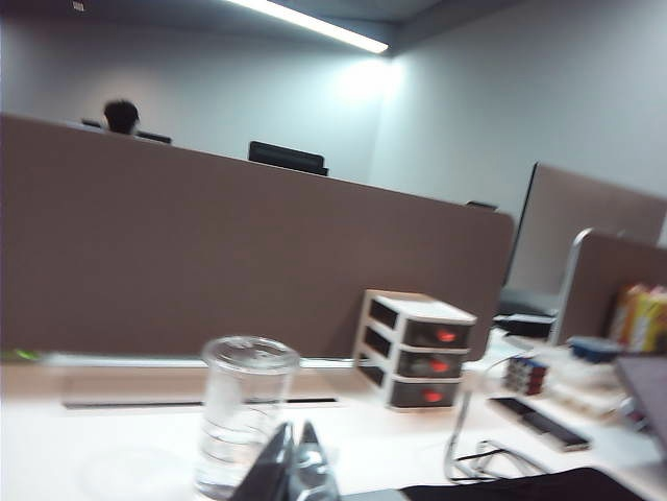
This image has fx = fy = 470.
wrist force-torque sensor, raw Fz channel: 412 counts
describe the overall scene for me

It's an office workspace seen at a tilt, with a white desk in front of a dark partition and various small items on it. Someone's dark hair shows over the partition, near some monitors. The image is a bit blurry and a strip light runs along the ceiling.

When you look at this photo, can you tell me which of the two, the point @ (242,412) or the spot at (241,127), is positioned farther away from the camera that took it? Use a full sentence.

When the point @ (242,412) and the spot at (241,127) are compared by camera distance, the farther is the spot at (241,127).

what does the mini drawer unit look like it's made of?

Plastic, by the look of it

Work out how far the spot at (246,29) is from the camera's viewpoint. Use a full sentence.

The spot at (246,29) lies at roughly 432 cm from the camera.

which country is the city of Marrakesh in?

Morocco

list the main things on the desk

clear cup, small drawer unit, glasses, puzzle cube, dark phone-like slab

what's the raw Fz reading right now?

The raw Fz channel is reading 412 counts.

